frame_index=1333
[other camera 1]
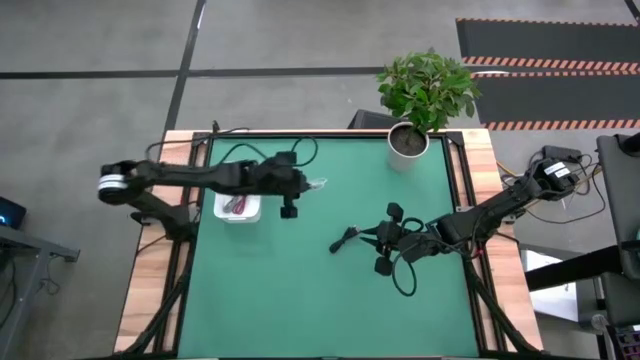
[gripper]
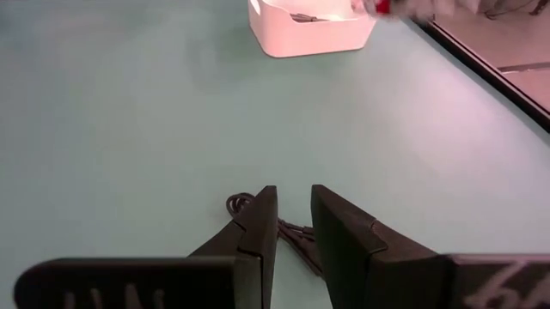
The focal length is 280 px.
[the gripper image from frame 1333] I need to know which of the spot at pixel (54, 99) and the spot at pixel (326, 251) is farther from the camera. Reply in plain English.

The farther one is the spot at pixel (54, 99).

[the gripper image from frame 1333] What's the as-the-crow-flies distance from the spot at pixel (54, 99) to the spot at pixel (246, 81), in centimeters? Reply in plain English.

They're about 23.5 cm apart.

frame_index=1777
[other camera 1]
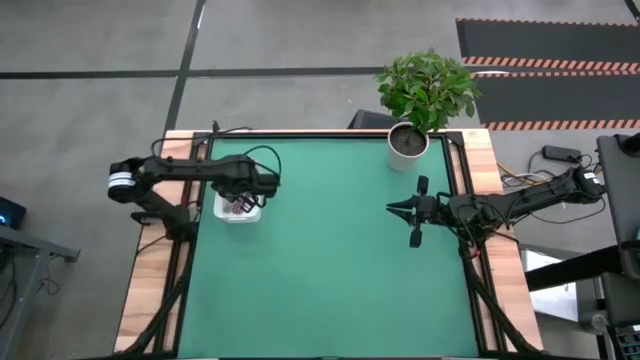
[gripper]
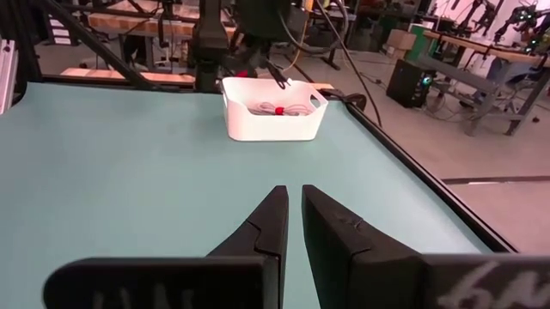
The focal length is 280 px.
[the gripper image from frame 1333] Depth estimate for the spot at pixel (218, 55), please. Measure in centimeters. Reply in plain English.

The depth is 42.1 cm.

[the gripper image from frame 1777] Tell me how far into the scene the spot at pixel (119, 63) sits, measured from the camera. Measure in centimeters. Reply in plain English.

About 61.7 cm from the camera.

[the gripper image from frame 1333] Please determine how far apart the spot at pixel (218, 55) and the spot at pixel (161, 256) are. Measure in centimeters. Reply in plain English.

Roughly 30.2 cm.

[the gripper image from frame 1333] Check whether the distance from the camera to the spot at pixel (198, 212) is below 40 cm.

yes

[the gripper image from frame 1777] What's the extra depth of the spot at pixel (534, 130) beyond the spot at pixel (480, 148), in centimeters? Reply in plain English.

Approximately 63.5 cm.

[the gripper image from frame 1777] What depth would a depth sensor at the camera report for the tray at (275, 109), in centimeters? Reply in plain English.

Its depth is about 62.1 cm.

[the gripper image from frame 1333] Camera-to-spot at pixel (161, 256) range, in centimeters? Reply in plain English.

22.9 cm from the camera.

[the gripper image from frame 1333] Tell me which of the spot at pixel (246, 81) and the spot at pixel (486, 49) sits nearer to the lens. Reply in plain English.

The spot at pixel (246, 81) sits closer.

